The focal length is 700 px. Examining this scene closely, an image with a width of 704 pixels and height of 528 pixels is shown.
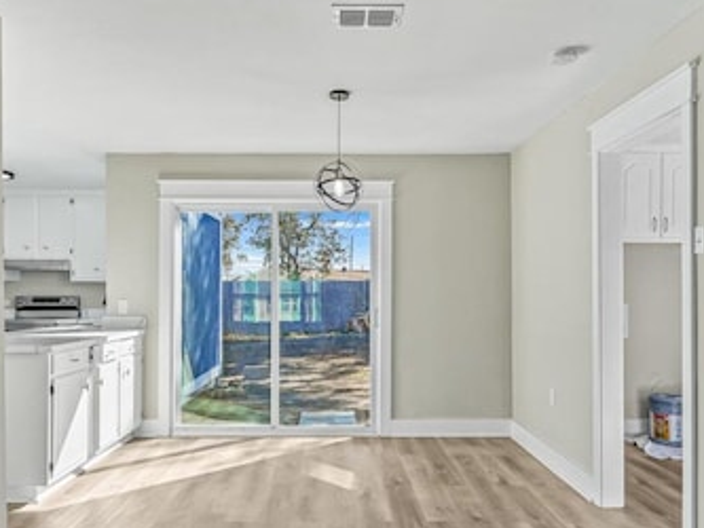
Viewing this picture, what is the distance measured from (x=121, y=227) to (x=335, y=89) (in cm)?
270

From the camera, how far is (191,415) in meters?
6.00

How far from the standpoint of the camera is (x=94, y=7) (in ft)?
9.87

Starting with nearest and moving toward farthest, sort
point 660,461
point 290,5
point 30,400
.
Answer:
point 290,5
point 30,400
point 660,461

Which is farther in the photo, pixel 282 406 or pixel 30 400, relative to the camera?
pixel 282 406

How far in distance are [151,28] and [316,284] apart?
126 inches

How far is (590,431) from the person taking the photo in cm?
415

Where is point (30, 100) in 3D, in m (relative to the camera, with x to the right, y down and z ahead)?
(-1.97, -1.00, 4.38)

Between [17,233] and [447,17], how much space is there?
602cm

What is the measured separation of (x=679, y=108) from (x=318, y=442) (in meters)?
3.74

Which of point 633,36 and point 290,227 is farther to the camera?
point 290,227

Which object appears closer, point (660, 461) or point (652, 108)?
point (652, 108)

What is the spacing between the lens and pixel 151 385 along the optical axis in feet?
19.4

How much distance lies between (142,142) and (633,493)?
4353 millimetres

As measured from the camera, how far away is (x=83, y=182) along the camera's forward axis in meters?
7.25

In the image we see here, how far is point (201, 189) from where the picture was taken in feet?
19.6

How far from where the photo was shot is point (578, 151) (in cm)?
450

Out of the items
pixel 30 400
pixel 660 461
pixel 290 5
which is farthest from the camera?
pixel 660 461

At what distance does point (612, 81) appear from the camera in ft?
13.0

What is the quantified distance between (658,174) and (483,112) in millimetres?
1732

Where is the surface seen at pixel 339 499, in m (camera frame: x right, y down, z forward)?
(-0.08, 1.41, 4.09)

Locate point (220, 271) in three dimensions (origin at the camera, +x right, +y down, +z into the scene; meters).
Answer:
(-1.15, 0.08, 6.14)

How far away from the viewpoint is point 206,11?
3.04 meters
